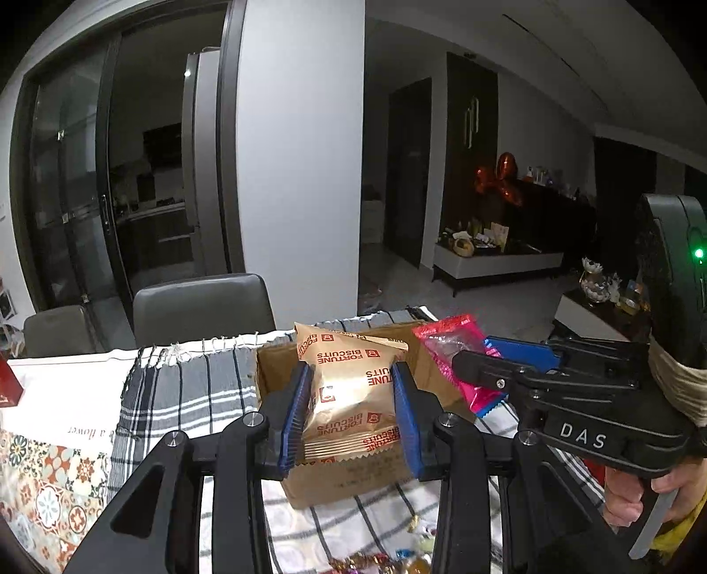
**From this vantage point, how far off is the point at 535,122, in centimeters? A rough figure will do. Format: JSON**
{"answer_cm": 211}

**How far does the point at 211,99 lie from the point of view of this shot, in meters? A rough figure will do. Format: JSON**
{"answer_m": 0.91}

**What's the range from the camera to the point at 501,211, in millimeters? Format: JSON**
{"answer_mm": 2384}

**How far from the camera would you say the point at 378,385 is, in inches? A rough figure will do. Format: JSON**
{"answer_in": 4}

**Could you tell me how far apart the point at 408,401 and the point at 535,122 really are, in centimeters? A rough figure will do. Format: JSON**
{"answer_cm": 363}

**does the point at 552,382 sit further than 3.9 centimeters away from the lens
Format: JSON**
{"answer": true}

